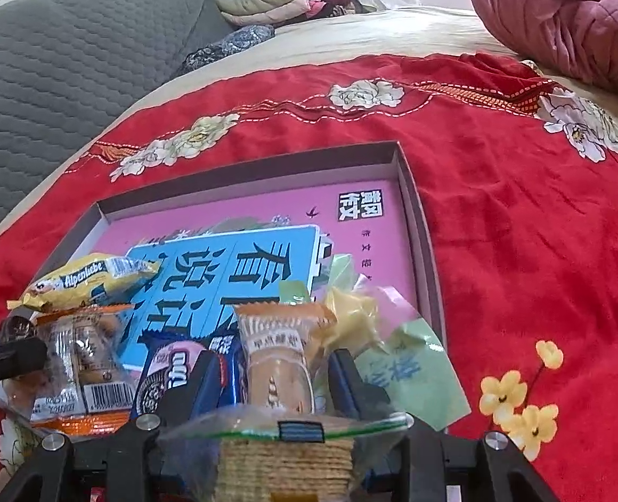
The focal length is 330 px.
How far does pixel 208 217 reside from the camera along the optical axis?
0.848 feet

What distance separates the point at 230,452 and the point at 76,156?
2.694 ft

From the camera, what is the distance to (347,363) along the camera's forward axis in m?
0.102

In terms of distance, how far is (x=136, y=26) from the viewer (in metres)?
0.863

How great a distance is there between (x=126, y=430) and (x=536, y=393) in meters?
0.153

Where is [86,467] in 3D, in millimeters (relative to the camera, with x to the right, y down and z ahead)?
(-54, 53, 53)

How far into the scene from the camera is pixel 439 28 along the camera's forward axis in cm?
73.0

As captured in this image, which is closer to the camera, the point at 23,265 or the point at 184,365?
the point at 184,365

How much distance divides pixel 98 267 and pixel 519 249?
260 millimetres

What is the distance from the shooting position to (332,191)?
0.243m

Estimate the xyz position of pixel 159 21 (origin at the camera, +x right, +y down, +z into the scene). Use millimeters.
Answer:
(-557, -929, 961)

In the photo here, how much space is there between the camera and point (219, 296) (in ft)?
0.617

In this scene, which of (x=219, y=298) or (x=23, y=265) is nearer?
(x=219, y=298)

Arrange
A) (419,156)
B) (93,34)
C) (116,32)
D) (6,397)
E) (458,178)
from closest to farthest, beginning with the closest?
1. (6,397)
2. (458,178)
3. (419,156)
4. (93,34)
5. (116,32)

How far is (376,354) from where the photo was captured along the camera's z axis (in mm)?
109

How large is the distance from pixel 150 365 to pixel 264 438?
87 mm

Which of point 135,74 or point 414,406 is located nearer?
point 414,406

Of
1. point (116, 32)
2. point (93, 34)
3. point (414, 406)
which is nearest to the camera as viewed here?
point (414, 406)

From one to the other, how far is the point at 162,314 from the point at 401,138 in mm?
239

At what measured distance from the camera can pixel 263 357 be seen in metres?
0.102

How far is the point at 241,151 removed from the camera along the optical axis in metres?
0.325

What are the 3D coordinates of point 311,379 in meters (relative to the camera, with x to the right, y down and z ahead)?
(0.002, 0.044, 0.106)
